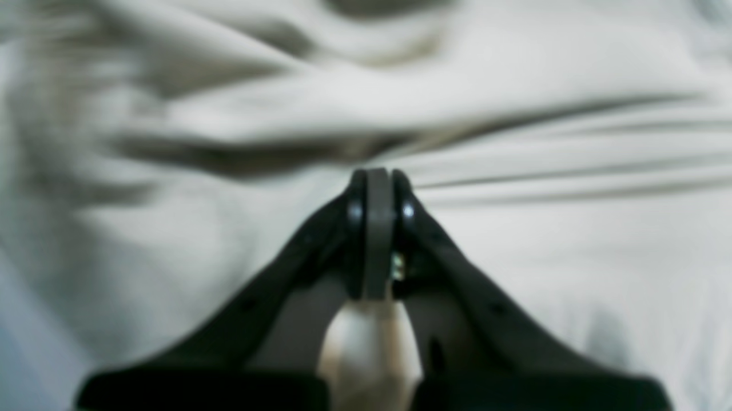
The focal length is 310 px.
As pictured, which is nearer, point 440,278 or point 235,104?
point 440,278

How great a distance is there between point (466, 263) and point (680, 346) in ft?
0.449

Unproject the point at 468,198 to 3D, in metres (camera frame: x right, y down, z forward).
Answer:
(0.039, -0.004, 0.127)

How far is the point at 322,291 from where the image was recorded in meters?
0.085

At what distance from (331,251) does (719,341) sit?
181 millimetres

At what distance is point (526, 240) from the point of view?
129 millimetres

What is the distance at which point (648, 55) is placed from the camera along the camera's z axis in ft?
0.394

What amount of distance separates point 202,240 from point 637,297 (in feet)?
0.602

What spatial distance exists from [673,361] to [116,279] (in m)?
0.238

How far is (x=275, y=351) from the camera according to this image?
0.058m

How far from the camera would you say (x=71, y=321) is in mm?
118

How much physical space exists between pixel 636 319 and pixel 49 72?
0.830ft

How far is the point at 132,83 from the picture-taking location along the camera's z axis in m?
0.113

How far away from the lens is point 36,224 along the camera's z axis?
4.47 inches

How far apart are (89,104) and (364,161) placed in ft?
0.338

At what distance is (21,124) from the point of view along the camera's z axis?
0.353ft

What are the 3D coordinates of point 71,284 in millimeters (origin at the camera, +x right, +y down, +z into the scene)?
(-116, 29, 117)

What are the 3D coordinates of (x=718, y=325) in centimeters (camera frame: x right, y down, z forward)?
(15.4, 5.2, 13.4)

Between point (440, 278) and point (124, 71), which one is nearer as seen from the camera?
point (440, 278)

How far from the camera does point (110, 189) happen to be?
0.116m
